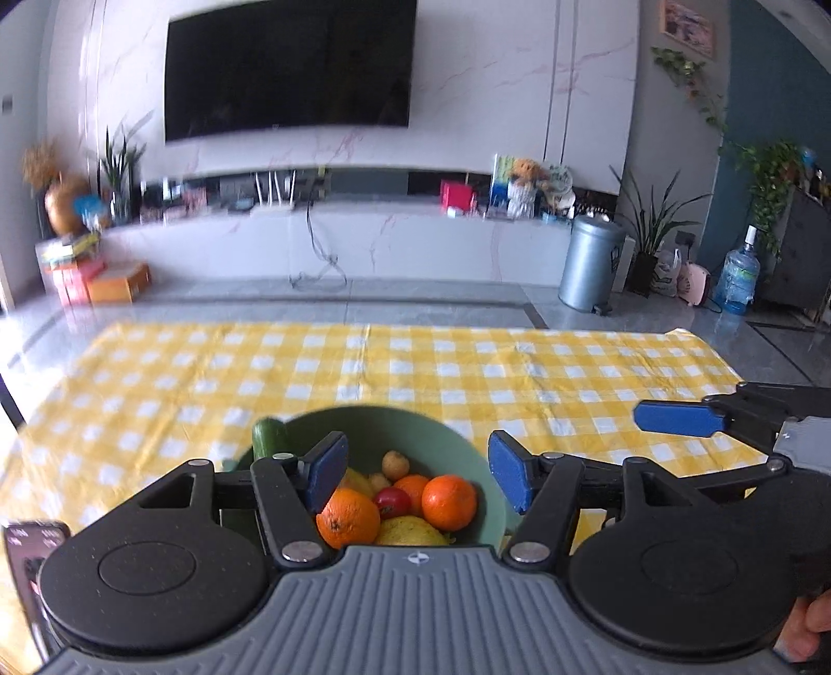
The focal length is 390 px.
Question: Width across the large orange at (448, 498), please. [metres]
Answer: ~0.040 metres

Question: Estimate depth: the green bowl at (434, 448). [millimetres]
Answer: ~316 millimetres

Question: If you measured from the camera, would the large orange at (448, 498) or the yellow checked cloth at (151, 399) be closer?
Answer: the large orange

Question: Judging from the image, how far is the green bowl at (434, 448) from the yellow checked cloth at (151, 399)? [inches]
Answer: ~14.4 inches

